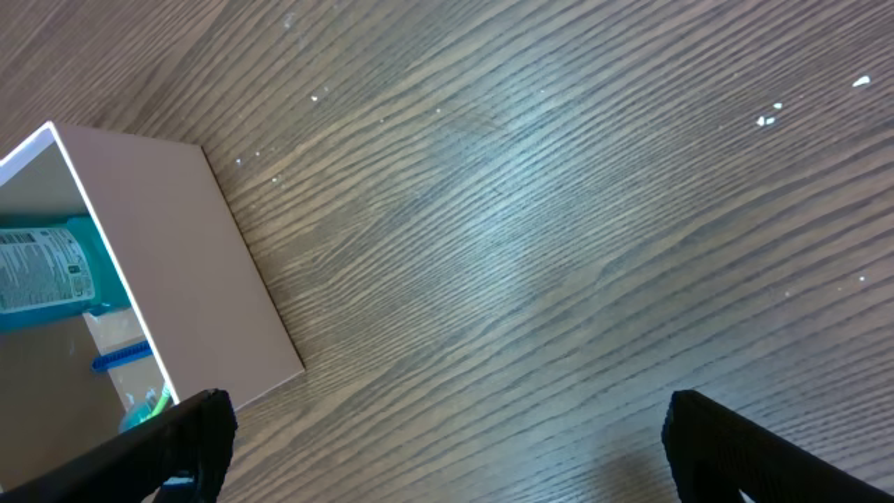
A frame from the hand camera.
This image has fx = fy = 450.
Is the blue mouthwash bottle located on the left relative to the gripper in this image?
a. Yes b. No
Answer: a
How far does the blue mouthwash bottle lie from the point of view of this shot?
a. 18 cm b. 11 cm c. 51 cm d. 30 cm
Answer: d
